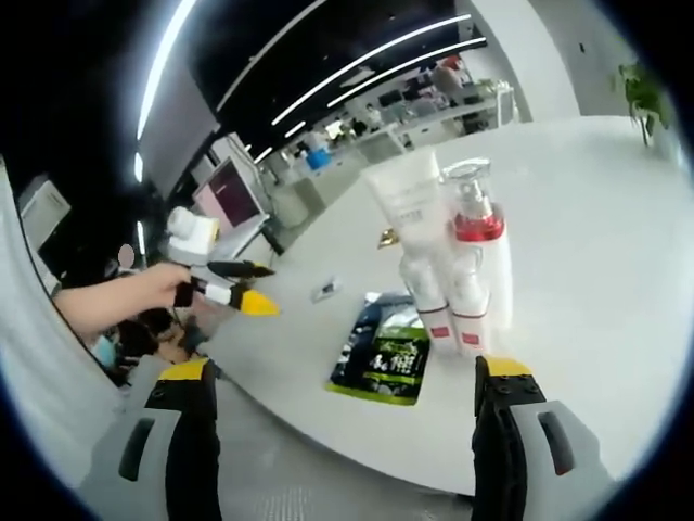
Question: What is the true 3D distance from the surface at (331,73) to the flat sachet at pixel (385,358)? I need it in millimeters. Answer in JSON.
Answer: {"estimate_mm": 4881}

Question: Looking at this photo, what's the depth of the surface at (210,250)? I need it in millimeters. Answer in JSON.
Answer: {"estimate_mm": 286}

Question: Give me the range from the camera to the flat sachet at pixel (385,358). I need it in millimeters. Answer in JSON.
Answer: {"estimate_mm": 242}

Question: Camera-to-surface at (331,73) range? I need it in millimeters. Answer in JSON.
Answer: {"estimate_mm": 3351}

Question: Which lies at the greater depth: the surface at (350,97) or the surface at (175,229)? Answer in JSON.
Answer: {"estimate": "surface at (350,97)"}

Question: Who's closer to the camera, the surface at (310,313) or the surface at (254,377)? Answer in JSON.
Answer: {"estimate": "surface at (254,377)"}

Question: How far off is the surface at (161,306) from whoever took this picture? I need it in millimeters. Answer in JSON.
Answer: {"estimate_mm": 253}

